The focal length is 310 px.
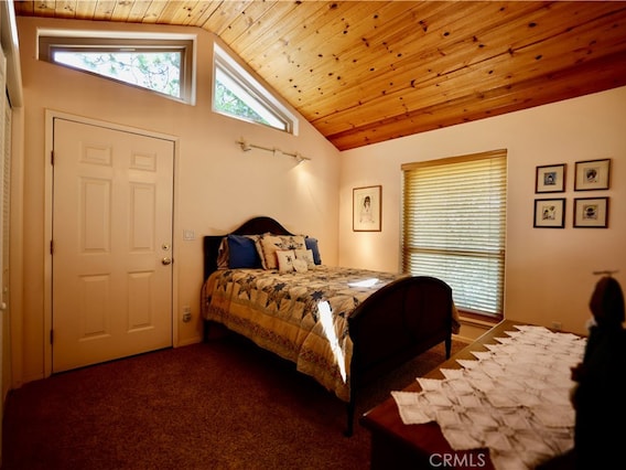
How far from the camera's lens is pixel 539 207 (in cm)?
302

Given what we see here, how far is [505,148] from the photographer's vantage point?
324 centimetres

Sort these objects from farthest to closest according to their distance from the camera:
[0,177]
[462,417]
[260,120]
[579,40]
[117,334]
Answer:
[260,120] > [117,334] > [579,40] > [0,177] > [462,417]

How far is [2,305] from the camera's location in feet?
4.60

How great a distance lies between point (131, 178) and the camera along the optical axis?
9.53 ft

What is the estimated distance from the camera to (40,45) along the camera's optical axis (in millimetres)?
2591

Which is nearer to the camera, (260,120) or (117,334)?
(117,334)

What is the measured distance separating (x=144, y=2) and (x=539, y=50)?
3373 mm

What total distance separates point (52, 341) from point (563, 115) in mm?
4908

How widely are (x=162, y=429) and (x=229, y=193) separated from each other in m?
2.38

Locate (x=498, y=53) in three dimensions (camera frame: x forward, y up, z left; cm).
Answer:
(266, 156, -160)

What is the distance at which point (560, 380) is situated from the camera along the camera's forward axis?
1.07 meters

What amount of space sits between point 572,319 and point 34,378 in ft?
15.2

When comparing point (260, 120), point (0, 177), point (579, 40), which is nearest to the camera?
point (0, 177)

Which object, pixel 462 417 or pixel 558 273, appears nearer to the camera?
pixel 462 417

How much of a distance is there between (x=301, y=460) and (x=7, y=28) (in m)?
2.65

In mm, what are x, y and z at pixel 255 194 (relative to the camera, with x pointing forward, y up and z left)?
(3828, 498, 714)

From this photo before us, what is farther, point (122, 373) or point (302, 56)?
point (302, 56)

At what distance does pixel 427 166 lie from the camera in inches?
152

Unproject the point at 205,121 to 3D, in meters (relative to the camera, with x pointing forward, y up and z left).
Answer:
(3.38, 1.23, 1.17)

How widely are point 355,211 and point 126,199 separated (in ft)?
9.72

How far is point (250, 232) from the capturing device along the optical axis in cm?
370

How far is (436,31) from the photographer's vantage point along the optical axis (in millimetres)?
2634
